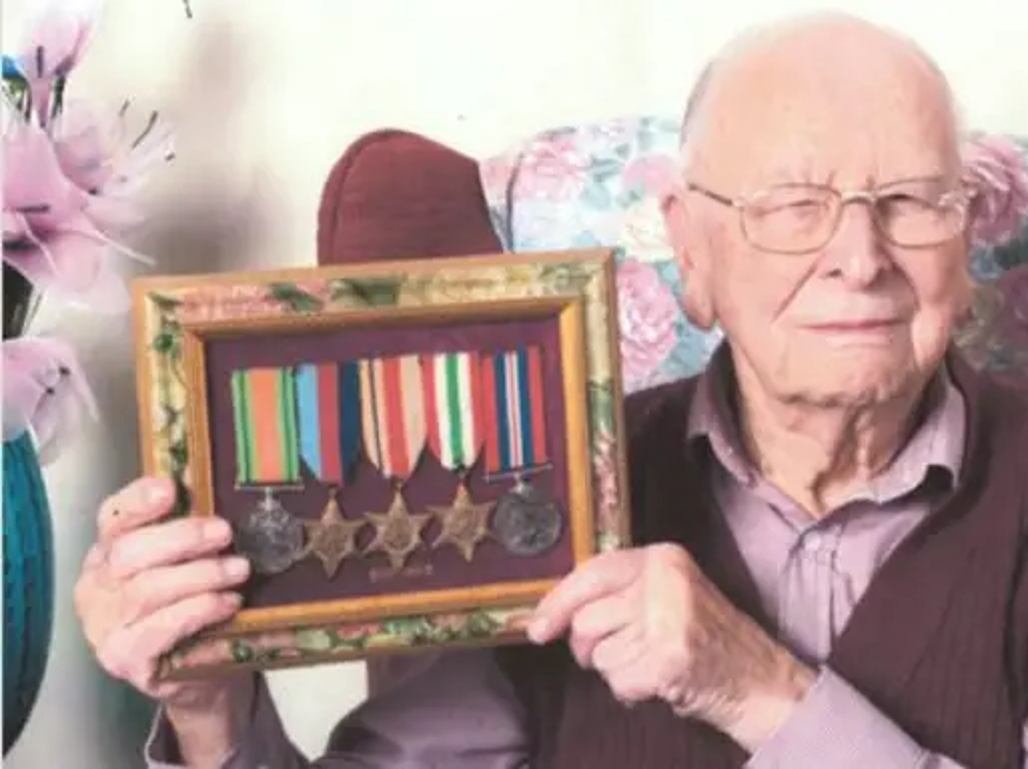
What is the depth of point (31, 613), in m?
1.511
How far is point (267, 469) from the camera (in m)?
1.134
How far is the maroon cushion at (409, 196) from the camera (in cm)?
154.3
